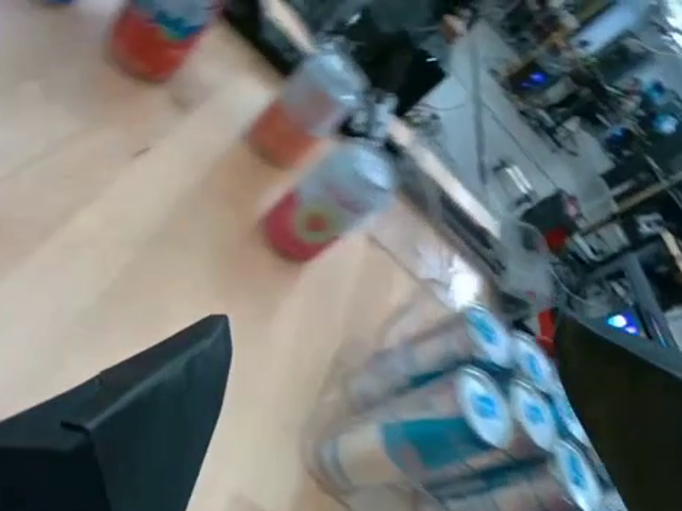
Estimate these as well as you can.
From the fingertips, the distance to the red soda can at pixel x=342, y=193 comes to 285 millimeters.
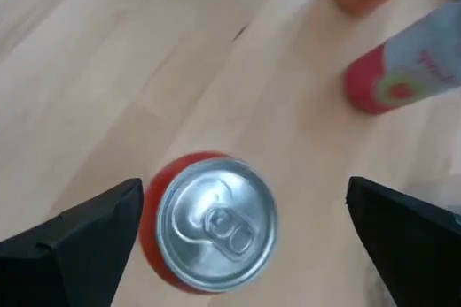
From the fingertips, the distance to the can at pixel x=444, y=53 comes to 212 millimeters.
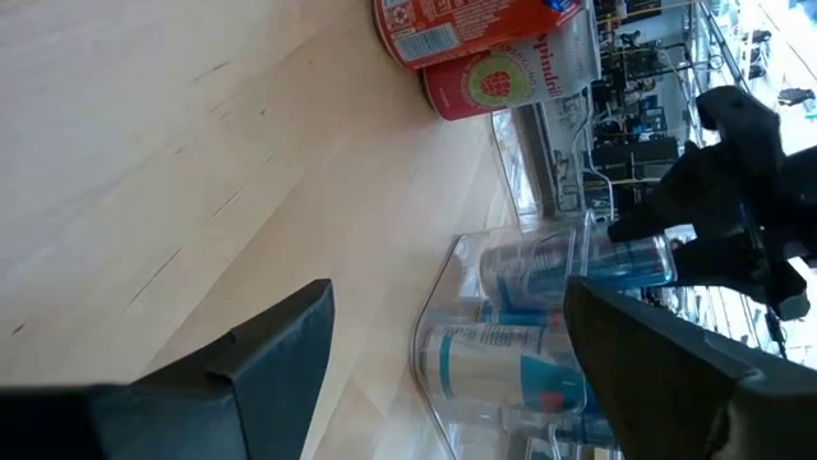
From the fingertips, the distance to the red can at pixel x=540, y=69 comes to 224 millimeters.
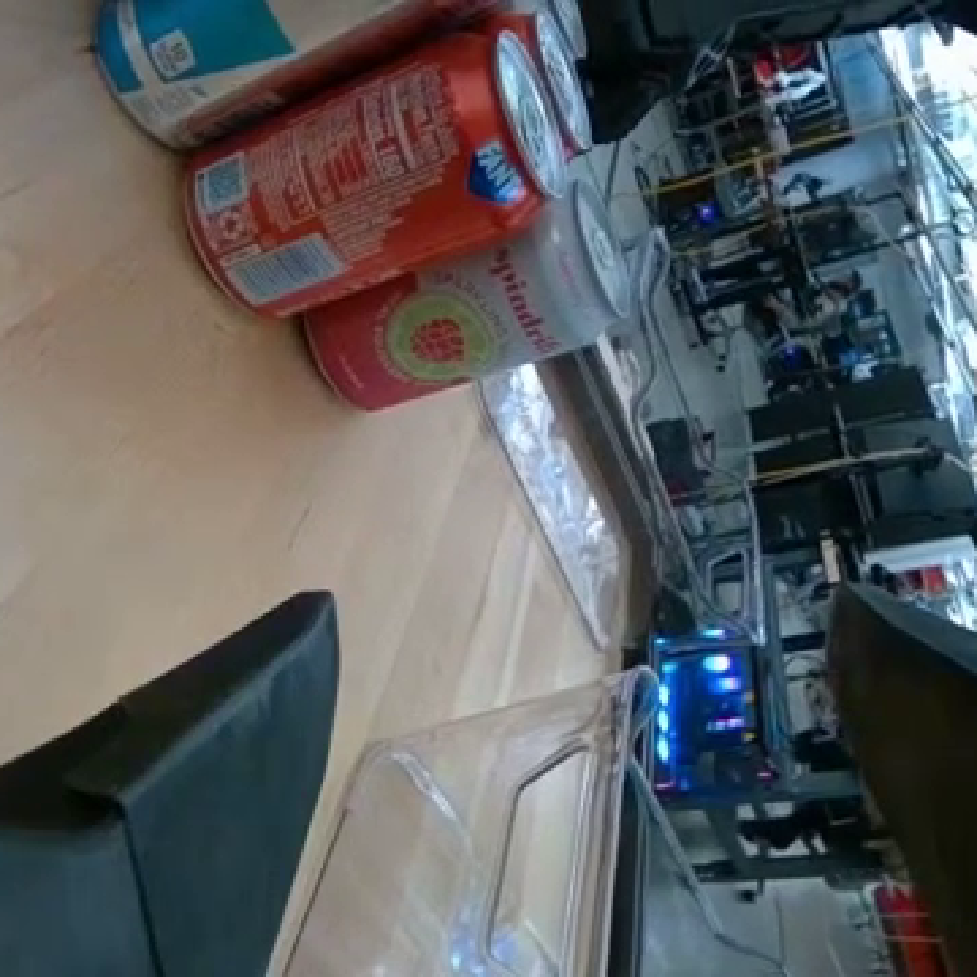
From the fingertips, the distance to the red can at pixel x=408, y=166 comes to 195 millimeters.
